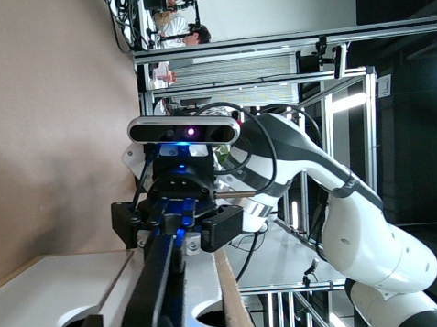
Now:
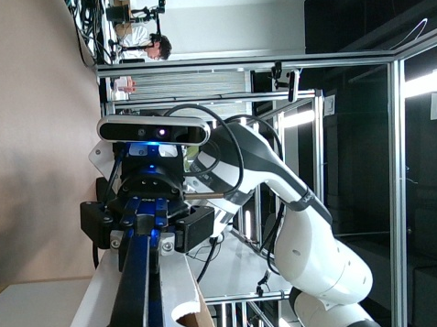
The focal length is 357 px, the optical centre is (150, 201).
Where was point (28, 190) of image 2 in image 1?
[65, 168]
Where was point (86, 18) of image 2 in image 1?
[121, 4]
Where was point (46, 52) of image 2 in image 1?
[80, 36]
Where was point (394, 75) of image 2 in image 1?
out of view
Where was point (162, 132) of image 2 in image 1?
moved
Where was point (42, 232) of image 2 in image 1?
[79, 210]
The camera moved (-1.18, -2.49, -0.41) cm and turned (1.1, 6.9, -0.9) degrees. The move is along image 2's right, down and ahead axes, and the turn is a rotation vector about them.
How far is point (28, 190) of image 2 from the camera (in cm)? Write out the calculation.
Match in image 1: (65, 168)
Lens distortion: small
Without the rotation = (65, 168) rotated by (-1.1, -6.9, 0.9) degrees = (19, 172)
Disparity in y = 172 - 190 = -18 px
Pixels from centre = 172 - 201 = -29 px
Depth = (focal length * move down - pixels from centre * move ahead) / disparity = (357 * (-2.49) - (-29) * (-0.41)) / (-18) = (-888.93 - 11.89) / (-18) = -900.82 / (-18) = 50.0 cm
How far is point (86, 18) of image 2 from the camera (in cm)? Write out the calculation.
Match in image 1: (121, 4)
Lens distortion: small
Without the rotation = (121, 4) rotated by (-1.1, -6.9, 0.9) degrees = (81, 9)
Disparity in y = 9 - 18 = -9 px, too small to triangulate
Depth ≈ 109.0 cm
